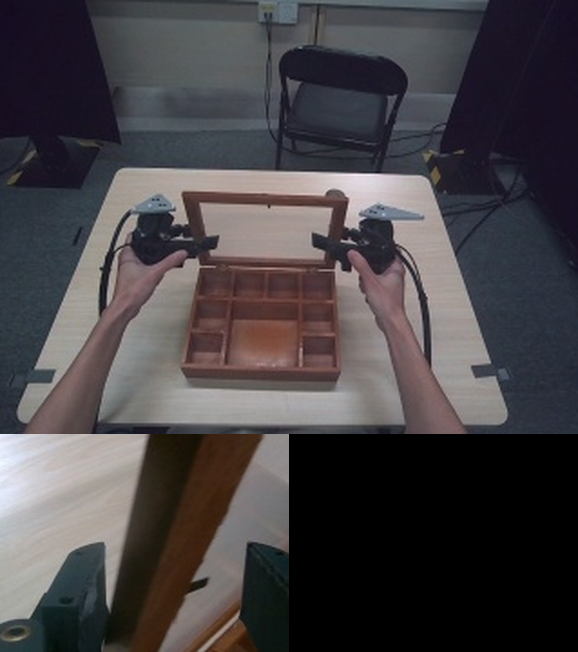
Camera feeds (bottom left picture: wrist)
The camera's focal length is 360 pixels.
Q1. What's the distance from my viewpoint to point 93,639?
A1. 8.2 cm

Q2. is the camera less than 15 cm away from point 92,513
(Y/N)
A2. N

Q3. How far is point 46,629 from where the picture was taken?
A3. 7.1 cm

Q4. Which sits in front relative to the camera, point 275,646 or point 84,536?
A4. point 275,646

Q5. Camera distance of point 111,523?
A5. 31.2 cm

